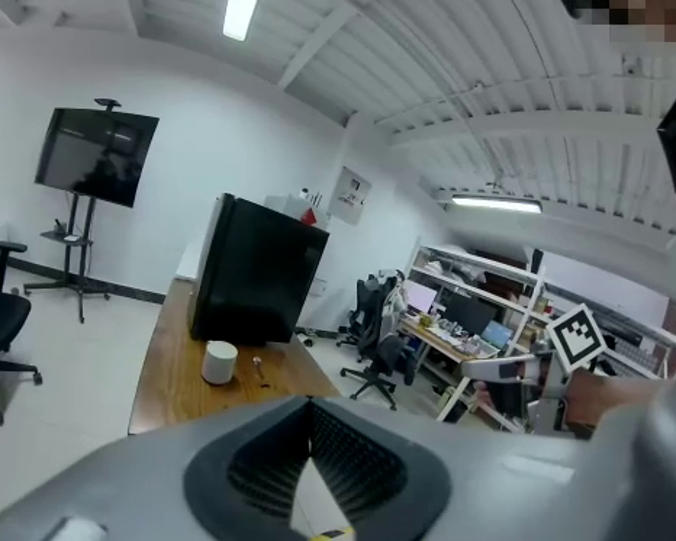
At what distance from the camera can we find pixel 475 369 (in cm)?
26.9

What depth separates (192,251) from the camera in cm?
162.7

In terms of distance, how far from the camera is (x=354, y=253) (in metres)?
2.915

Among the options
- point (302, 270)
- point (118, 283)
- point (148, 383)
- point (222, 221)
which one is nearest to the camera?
point (148, 383)

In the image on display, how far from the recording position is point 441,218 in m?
4.036

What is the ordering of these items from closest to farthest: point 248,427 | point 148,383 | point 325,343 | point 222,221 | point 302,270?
point 248,427 < point 148,383 < point 222,221 < point 302,270 < point 325,343

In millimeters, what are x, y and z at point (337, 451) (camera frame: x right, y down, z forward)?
(2, 79, 78)

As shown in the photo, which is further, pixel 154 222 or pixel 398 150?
pixel 398 150

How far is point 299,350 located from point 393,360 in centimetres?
104.8

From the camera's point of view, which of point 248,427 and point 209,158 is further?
point 209,158

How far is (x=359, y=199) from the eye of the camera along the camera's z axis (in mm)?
2729

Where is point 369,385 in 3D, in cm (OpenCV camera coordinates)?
(32.3, 108.2, 193.4)

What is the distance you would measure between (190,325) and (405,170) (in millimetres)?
3442

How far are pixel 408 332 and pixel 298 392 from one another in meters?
2.135

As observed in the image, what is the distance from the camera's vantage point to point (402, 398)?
2152 mm

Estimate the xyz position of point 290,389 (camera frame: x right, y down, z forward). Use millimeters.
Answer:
(-135, 361, 592)

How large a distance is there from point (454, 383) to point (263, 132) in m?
3.795

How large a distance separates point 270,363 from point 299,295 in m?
0.265

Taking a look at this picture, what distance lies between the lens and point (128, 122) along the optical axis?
3.400 feet

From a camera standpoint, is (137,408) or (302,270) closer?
(137,408)

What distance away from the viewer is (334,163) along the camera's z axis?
2558 mm

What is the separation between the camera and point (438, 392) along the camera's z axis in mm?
2544

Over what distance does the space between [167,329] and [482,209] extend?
4.651 meters
